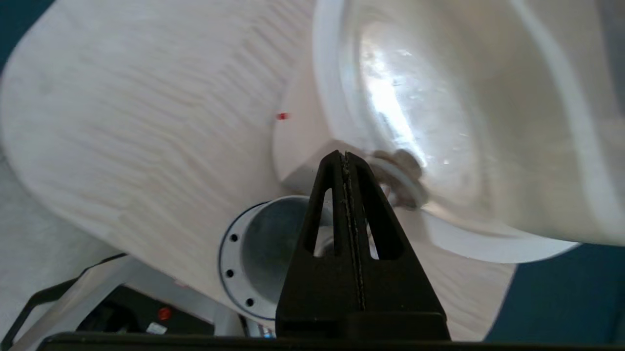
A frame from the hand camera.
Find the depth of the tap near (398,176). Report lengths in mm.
140
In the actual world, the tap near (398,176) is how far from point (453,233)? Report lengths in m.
0.043
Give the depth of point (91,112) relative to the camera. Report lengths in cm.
34.8
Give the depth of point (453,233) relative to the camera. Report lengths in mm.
153
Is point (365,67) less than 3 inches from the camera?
no
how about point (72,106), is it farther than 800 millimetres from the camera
no
